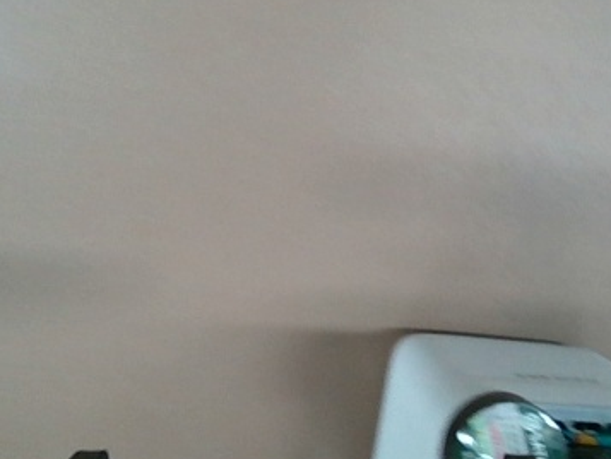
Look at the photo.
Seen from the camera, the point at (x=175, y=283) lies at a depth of 0.38 m.
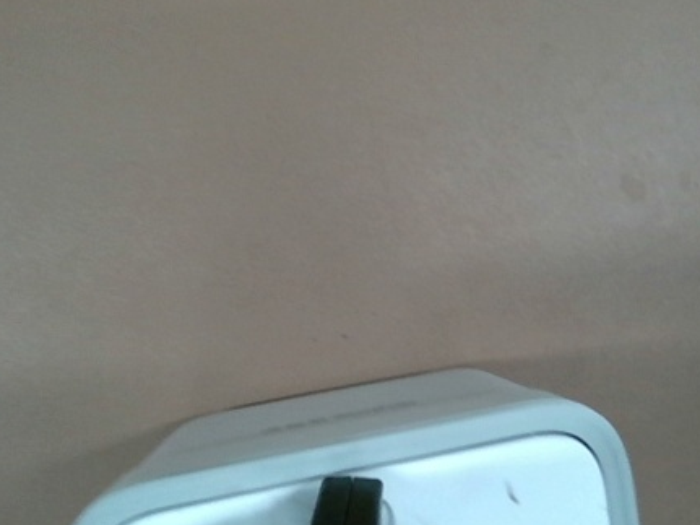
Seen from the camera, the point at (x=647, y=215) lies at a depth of 0.28 m.
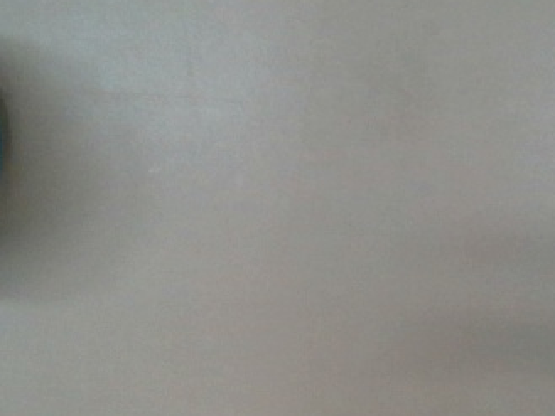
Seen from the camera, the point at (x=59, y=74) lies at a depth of 0.63 m.
